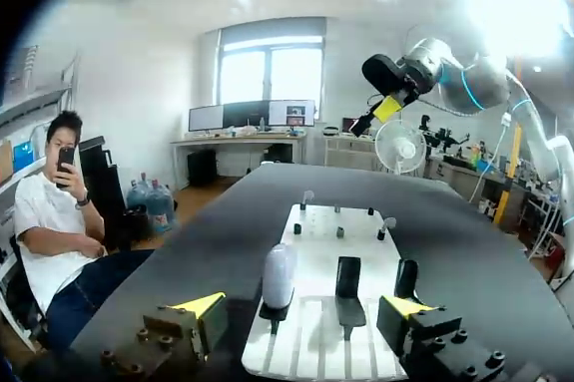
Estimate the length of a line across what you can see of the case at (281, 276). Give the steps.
Physical span ≈ 2.3 cm
Endpoints: (262, 275), (293, 277)
Span in pixels = √((293 − 262)² + (277 − 275)²) = 31 px
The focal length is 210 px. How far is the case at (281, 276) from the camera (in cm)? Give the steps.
Distance = focal length × physical span / span in pixels = 210 × 2.3 / 31 = 15.6 cm
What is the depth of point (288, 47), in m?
2.210
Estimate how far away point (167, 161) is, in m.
2.283
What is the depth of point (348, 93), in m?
2.348
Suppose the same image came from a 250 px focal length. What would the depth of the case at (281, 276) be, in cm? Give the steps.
Distance = focal length × physical span / span in pixels = 250 × 2.3 / 31 = 18.5 cm
